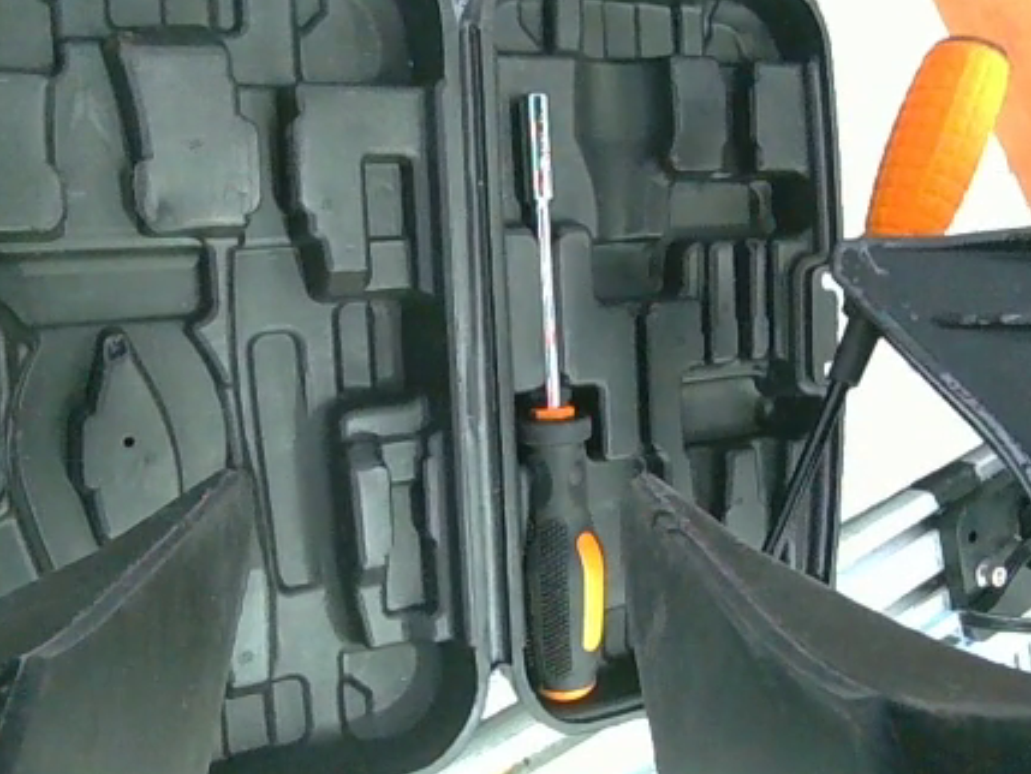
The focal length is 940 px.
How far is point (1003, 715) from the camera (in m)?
0.048
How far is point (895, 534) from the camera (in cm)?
41.8
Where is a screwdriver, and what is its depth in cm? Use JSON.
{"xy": [563, 556], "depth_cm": 30.0}
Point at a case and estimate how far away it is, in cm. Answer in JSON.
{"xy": [217, 231], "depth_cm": 25.4}
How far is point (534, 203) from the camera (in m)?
0.298
